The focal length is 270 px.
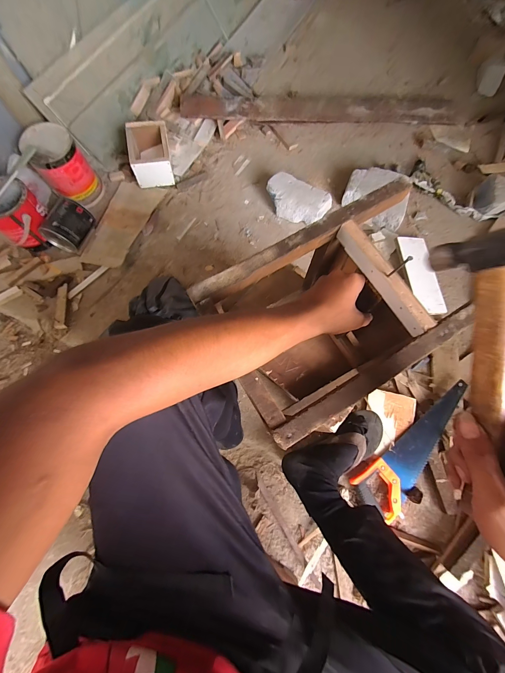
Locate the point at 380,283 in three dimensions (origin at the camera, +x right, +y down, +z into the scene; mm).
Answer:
(162, -67, 343)

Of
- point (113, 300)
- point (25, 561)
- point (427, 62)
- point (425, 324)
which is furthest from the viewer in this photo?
point (427, 62)

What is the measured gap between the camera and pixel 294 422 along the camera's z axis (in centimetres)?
28.4

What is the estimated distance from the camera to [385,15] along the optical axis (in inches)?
49.07

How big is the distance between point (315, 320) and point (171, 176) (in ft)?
2.880

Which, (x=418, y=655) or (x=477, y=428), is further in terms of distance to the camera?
(x=418, y=655)

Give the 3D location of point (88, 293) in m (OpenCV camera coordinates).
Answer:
(-0.510, -0.134, 0.845)

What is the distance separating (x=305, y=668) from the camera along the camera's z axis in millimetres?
317

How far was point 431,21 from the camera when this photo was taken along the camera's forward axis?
4.003 ft

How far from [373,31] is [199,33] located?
775mm

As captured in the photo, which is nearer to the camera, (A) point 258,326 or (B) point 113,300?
(A) point 258,326

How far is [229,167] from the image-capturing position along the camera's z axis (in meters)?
1.001

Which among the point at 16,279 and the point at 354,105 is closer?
the point at 16,279

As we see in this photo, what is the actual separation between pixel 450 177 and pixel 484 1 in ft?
3.512

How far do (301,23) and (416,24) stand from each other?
51.3 cm

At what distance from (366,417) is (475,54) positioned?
62.19 inches

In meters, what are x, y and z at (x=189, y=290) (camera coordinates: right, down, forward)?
(-0.075, -0.055, 0.324)

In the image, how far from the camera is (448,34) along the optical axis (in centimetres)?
118.0

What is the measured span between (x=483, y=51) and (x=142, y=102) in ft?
4.630

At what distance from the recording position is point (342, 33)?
4.018ft

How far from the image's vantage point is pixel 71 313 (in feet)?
2.690

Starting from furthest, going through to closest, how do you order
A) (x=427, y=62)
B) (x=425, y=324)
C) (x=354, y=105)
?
(x=427, y=62) > (x=354, y=105) > (x=425, y=324)

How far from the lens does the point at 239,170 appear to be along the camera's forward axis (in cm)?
99.6
